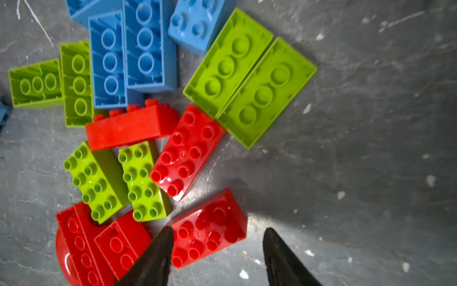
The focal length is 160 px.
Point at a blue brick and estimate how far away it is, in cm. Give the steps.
Location: (150, 46)
Opposite edges: (125, 46), (175, 44)
Span in pixels = √((175 − 125)² + (46 − 44)²) = 50 px
Actual span ≈ 3.6 cm
Depth = focal length × actual span ÷ span in pixels = 160 × 3.6 ÷ 50 = 11.5 cm
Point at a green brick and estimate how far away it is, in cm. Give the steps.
Location: (243, 40)
Opposite edges: (208, 51), (245, 77)
Span in pixels = √((245 − 208)² + (77 − 51)²) = 45 px
Actual span ≈ 3.1 cm
Depth = focal length × actual span ÷ span in pixels = 160 × 3.1 ÷ 45 = 11.0 cm
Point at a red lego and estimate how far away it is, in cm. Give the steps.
Location: (197, 134)
Opposite edges: (161, 188), (208, 116)
Span in pixels = √((208 − 161)² + (188 − 116)²) = 86 px
Actual span ≈ 6.2 cm
Depth = focal length × actual span ÷ span in pixels = 160 × 6.2 ÷ 86 = 11.5 cm
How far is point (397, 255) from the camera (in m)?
0.108
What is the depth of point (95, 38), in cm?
12.5
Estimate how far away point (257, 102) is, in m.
0.113
